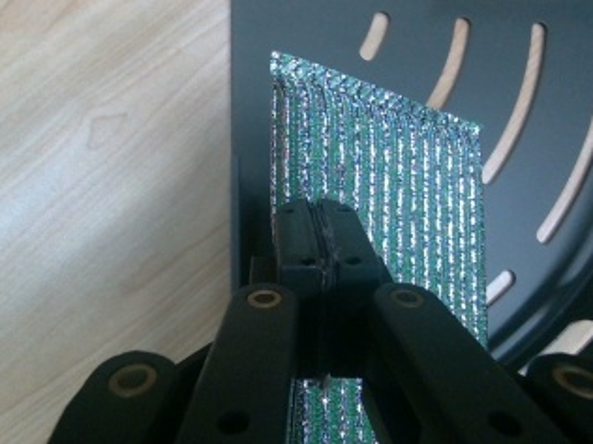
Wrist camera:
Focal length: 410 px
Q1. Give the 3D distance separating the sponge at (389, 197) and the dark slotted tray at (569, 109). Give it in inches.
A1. 4.9 inches.

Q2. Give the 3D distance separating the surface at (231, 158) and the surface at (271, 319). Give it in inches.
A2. 4.7 inches.

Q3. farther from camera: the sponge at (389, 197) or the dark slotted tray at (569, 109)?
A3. The dark slotted tray.

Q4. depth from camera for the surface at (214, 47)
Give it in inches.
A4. 7.0 inches.

